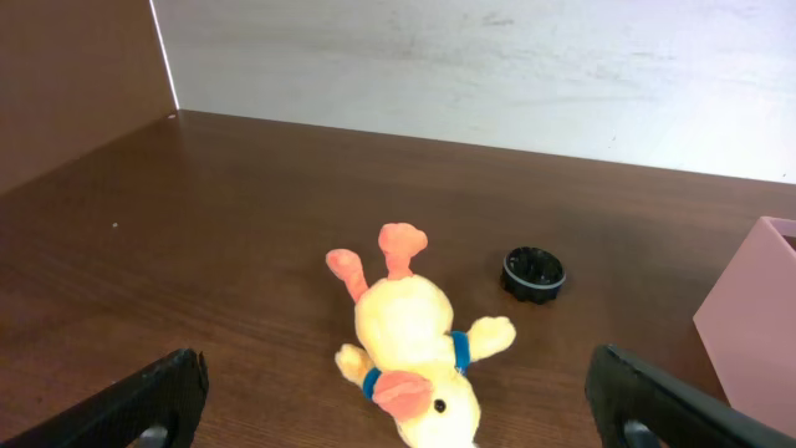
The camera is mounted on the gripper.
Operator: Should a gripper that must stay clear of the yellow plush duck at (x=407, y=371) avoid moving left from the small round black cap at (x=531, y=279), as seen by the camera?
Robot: yes
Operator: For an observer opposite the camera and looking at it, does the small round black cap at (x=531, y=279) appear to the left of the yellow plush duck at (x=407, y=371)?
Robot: yes
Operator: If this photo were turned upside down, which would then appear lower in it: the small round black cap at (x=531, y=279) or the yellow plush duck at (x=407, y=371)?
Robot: the small round black cap
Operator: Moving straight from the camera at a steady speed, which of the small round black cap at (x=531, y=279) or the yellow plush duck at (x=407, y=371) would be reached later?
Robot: the small round black cap
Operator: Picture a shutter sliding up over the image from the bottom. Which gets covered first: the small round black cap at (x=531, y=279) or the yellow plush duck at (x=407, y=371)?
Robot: the yellow plush duck
